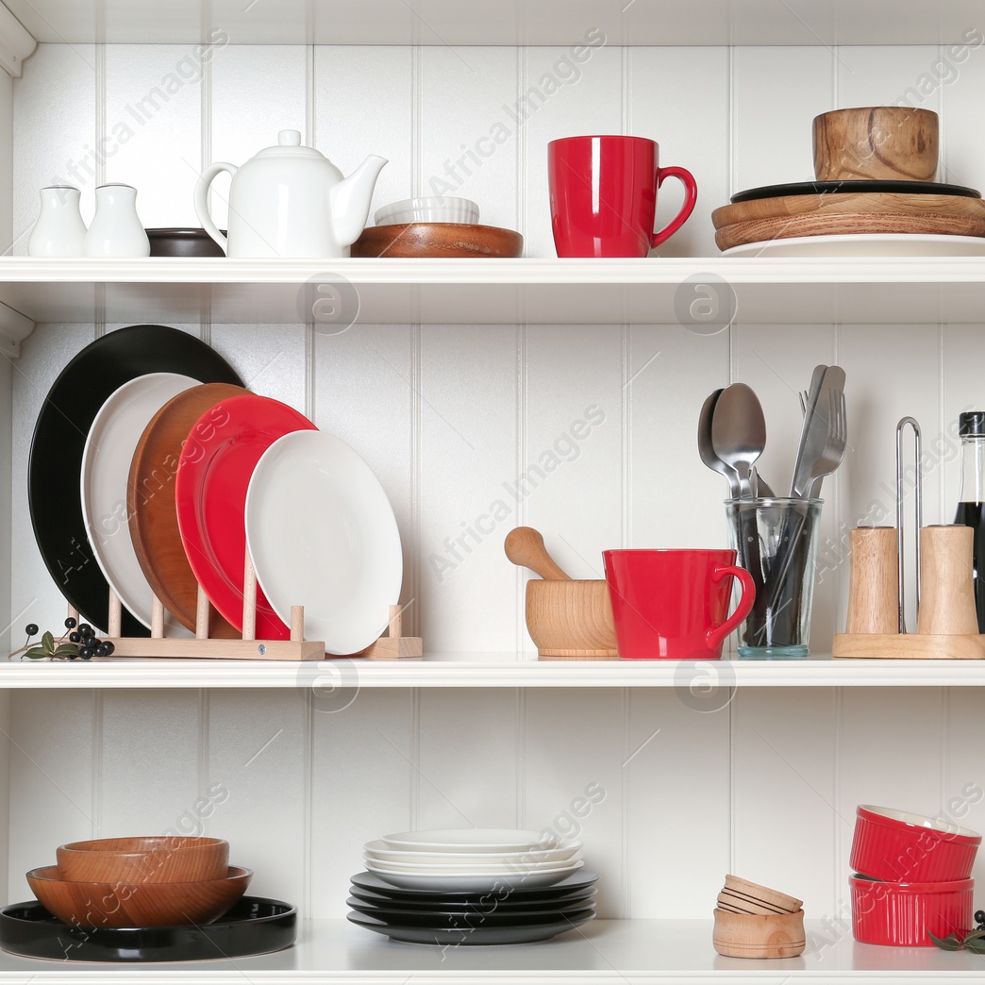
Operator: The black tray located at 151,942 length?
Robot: 0.25 m or so.
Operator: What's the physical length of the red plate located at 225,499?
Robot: It comes to about 0.20 m.
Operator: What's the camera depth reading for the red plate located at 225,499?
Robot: Somewhere near 1.72 m.
